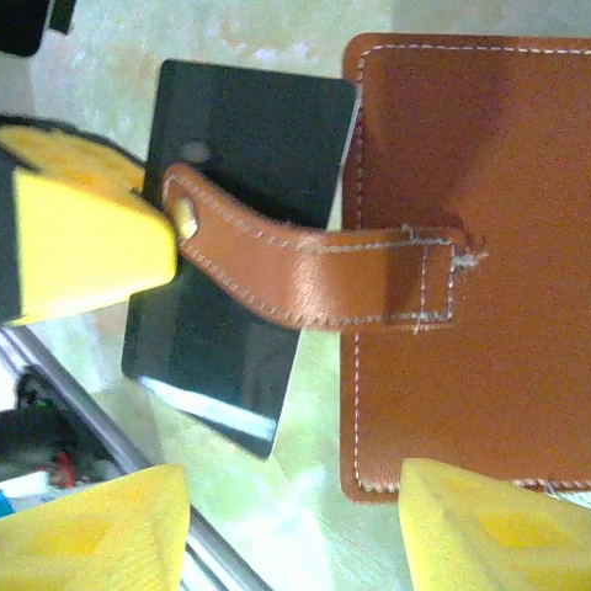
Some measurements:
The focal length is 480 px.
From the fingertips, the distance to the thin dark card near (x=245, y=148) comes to 71 mm.
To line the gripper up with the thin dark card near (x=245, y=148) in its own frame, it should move 11 mm left and 57 mm up.
